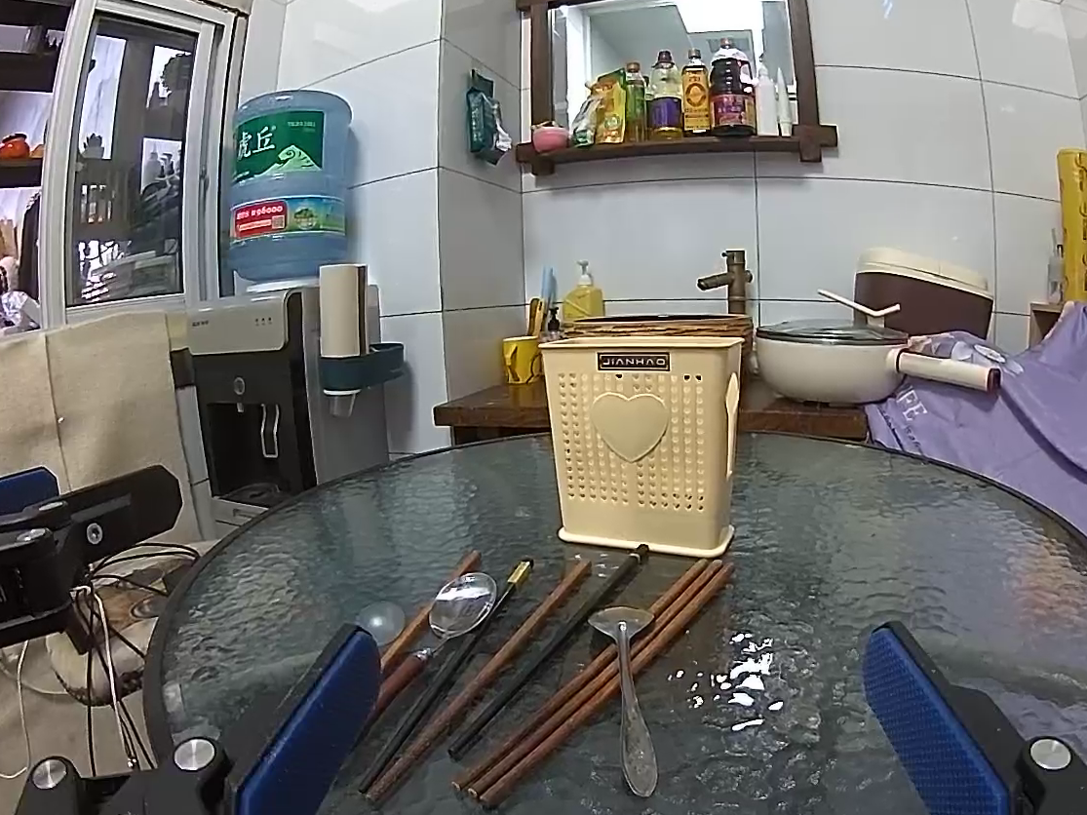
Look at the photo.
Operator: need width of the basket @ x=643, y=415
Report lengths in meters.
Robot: 0.134 meters
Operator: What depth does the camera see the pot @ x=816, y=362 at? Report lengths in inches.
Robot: 36.8 inches
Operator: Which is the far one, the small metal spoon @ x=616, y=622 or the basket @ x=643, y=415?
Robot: the basket
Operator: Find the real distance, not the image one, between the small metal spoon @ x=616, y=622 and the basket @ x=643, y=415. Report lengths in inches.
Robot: 6.0 inches
